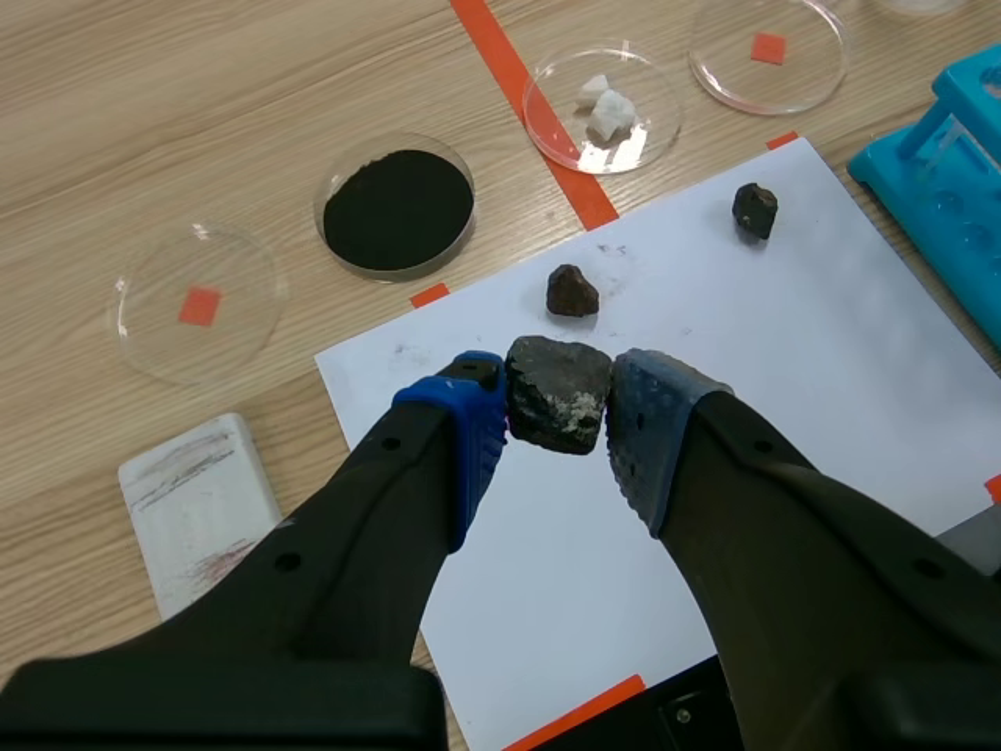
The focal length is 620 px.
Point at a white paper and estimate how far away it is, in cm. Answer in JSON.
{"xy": [782, 407], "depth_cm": 29.8}
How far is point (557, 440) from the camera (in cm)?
13.9
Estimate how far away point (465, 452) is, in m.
0.117
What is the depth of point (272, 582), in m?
0.073
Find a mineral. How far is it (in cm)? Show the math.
Pixel: (556, 391)
Edge pixels: (544, 448), (563, 343)
Span in pixels = sqrt((563 - 544)**2 + (448 - 343)**2) = 107 px
Actual span ~ 2.5 cm
Distance = focal length * actual span / span in pixels = 620 * 2.5 / 107 = 14.5 cm
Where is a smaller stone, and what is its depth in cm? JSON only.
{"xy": [571, 291], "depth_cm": 30.4}
